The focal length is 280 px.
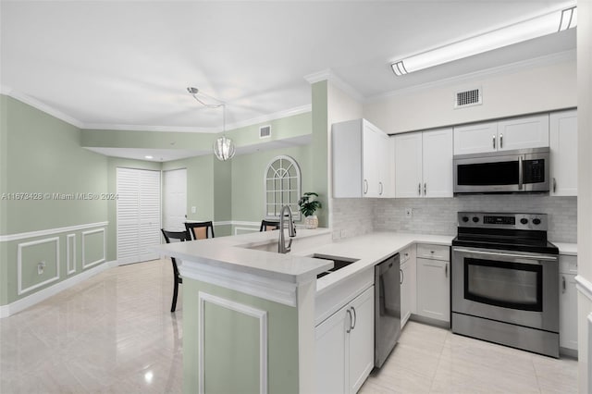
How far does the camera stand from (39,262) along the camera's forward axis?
3834 mm

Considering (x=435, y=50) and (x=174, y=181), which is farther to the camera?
(x=174, y=181)

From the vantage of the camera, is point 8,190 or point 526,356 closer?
point 526,356

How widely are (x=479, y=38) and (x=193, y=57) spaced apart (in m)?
2.60

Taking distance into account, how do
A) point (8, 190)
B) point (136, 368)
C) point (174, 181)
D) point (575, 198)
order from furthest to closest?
point (174, 181), point (8, 190), point (575, 198), point (136, 368)

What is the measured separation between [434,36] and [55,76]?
393 cm

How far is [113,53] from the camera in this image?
2.59m

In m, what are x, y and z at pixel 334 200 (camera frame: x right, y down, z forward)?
(0.43, 0.04, 3.11)

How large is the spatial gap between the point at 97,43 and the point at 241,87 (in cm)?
146

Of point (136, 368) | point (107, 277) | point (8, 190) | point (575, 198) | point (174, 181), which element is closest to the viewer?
point (136, 368)

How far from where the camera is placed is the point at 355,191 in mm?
2883

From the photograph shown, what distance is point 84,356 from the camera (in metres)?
2.42

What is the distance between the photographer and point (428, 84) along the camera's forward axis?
3.26 meters

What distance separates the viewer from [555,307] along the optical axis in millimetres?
2375

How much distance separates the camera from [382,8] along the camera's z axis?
6.64 ft

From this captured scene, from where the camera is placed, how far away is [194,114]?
4480 mm

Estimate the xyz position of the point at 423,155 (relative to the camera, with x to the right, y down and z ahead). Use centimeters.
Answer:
(155, -50, 337)

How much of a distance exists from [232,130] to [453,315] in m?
4.37

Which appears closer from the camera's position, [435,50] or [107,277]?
[435,50]

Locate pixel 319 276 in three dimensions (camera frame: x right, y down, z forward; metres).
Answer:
(0.17, 0.57, 1.99)

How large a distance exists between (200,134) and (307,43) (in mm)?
3538

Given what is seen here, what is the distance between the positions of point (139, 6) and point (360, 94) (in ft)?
8.34

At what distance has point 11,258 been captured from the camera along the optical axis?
3.43m
